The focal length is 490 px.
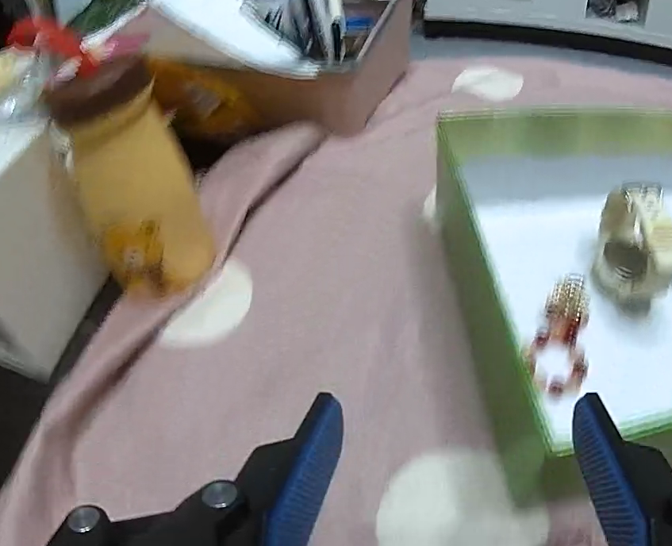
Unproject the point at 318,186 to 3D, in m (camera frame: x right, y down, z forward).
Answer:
(-0.014, -0.062, 0.353)

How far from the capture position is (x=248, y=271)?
0.301 m

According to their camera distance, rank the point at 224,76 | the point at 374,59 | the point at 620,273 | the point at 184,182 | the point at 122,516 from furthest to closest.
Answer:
the point at 374,59
the point at 224,76
the point at 184,182
the point at 620,273
the point at 122,516

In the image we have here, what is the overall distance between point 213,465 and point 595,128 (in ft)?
0.954

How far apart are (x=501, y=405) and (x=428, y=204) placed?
17.3 cm

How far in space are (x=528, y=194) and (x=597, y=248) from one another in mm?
67

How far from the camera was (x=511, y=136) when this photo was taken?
0.894ft

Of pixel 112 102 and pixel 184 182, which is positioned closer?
pixel 112 102

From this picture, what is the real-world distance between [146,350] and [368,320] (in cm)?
13.1

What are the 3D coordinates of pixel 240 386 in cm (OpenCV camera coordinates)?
(-5.1, 5.7, 24.4)

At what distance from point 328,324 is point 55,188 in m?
0.186

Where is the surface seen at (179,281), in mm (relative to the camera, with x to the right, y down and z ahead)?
(-96, 5, 288)

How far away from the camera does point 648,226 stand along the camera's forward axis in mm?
205

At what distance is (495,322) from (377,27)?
30.3 centimetres

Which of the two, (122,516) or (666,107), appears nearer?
(122,516)

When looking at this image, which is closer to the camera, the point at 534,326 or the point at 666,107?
the point at 534,326

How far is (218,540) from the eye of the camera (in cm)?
6.9

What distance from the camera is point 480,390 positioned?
0.728 feet

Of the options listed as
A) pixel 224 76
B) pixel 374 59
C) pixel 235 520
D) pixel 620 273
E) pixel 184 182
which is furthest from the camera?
pixel 374 59

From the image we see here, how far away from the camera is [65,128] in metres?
0.214

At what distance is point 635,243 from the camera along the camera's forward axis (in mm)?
219

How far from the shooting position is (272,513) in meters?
0.076

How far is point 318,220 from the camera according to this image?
32.6cm
